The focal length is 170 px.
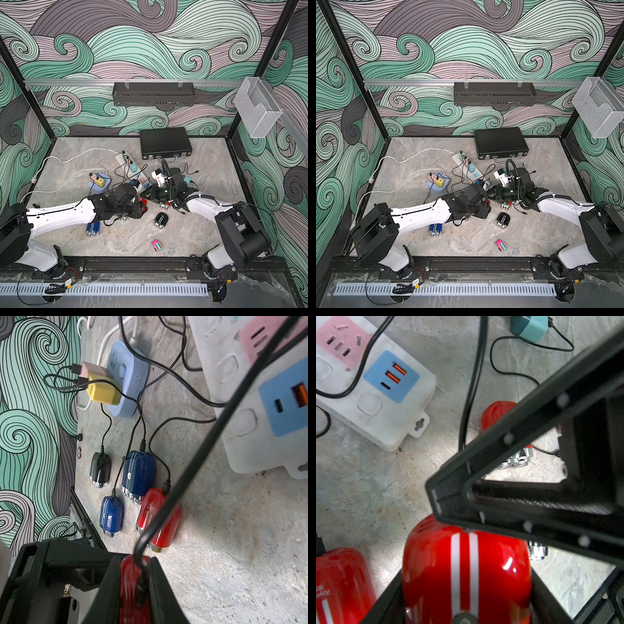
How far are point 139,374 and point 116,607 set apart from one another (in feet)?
0.83

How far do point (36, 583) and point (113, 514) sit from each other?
207 millimetres

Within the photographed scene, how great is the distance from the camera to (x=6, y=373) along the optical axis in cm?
45.2

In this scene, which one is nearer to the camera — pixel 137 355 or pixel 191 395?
pixel 191 395

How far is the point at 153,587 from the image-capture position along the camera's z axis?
7.3 cm

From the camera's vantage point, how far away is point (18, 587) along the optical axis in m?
0.11

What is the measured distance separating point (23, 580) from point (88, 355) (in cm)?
53.5

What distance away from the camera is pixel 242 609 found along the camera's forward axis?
16.3 cm

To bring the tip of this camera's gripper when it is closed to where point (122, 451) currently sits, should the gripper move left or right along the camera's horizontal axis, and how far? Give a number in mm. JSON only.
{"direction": "left", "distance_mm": 48}

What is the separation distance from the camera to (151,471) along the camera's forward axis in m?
0.24

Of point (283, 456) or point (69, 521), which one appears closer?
point (283, 456)

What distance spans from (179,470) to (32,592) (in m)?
0.17

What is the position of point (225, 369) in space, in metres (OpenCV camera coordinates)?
(0.053, -0.071, 0.138)

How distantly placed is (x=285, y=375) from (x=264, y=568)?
0.13m

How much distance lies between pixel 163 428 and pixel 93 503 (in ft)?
1.07

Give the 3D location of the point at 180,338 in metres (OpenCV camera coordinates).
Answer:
(0.029, -0.143, 0.206)

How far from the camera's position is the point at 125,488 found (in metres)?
0.25

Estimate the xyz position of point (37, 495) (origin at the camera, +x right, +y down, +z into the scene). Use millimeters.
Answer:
(-434, 89, 592)

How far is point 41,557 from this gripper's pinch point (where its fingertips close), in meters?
0.08

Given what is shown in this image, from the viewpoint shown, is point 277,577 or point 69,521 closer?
point 277,577

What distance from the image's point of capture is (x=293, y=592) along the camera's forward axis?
5.39 inches

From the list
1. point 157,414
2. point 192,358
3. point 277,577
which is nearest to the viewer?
point 277,577

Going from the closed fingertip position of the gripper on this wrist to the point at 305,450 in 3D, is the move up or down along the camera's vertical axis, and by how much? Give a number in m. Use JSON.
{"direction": "up", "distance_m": 0.060}

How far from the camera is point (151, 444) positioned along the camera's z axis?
25.0cm

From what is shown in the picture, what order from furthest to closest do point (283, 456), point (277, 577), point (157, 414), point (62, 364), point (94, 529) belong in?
point (62, 364) → point (94, 529) → point (157, 414) → point (277, 577) → point (283, 456)

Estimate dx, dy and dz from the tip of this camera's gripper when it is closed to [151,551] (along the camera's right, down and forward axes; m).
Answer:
(0.007, 0.063, 0.164)

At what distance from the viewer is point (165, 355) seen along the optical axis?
22.4 cm
